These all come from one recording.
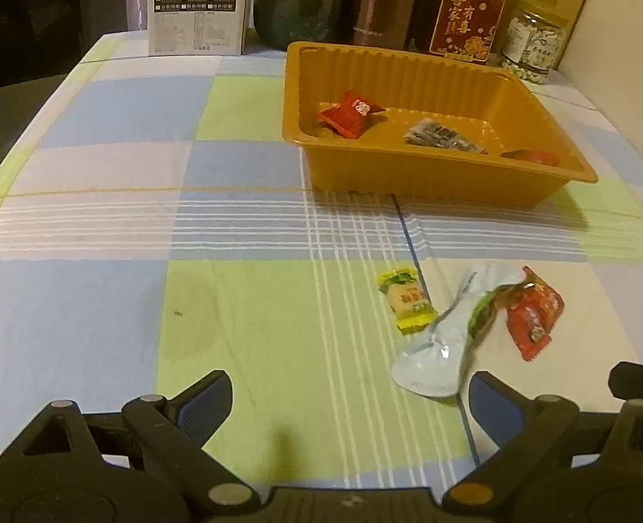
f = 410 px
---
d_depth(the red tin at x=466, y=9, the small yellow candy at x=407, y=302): 9.6 in.
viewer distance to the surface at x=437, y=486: 7.6 in.
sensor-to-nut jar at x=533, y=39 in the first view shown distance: 21.1 in.
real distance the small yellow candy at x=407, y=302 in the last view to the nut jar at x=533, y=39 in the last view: 22.0 in.
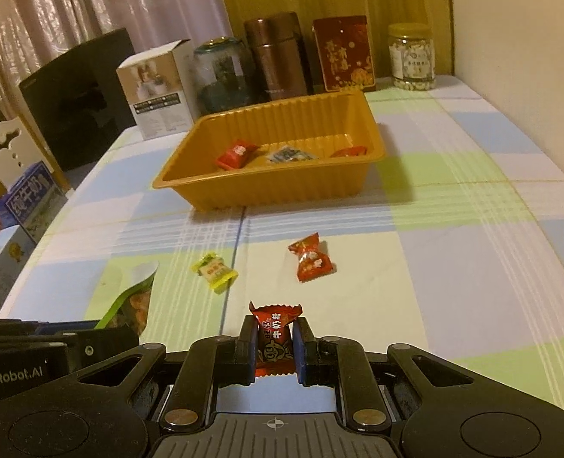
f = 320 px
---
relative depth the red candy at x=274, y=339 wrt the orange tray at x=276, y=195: -9.8 in.
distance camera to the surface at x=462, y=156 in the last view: 15.5 in.
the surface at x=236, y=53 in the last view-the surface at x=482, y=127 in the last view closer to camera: The surface at x=482, y=127 in the last view.
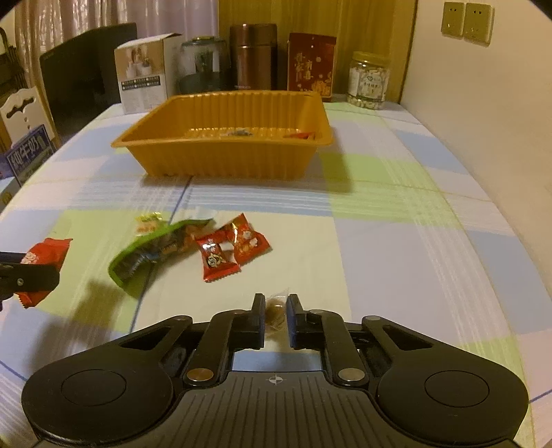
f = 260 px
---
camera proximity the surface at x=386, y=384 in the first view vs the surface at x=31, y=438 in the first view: The surface at x=31, y=438 in the first view.
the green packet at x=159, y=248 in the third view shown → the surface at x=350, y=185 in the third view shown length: 9.1 in.
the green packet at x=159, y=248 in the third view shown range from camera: 8.0 in.
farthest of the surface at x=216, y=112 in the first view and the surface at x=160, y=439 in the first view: The surface at x=216, y=112 in the first view.
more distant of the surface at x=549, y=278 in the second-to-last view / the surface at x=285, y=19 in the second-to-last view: The surface at x=285, y=19 in the second-to-last view.
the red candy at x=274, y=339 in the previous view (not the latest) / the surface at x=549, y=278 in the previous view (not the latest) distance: 11.0 in.
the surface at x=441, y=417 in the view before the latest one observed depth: 2.0 in.
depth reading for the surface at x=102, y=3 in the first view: 23.3 in.
